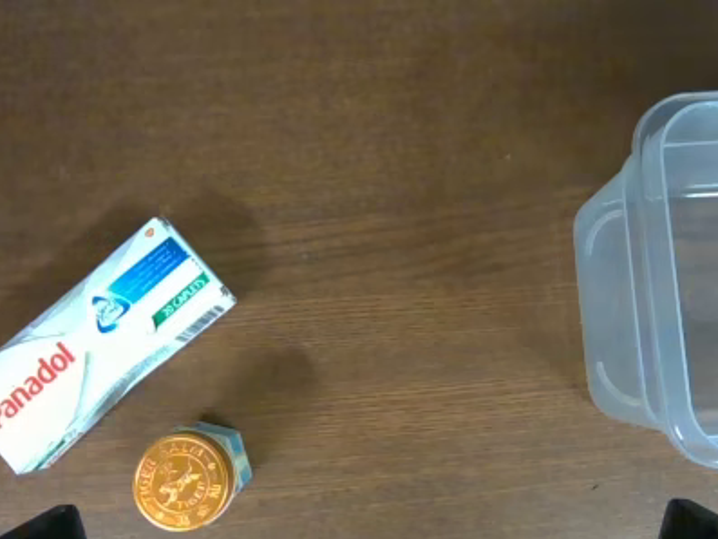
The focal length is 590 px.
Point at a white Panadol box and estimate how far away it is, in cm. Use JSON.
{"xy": [87, 344], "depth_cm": 25.4}
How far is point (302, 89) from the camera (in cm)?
30.6
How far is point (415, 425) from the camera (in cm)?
29.2
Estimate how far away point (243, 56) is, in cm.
30.7
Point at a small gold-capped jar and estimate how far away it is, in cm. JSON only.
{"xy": [185, 480], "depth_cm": 23.4}
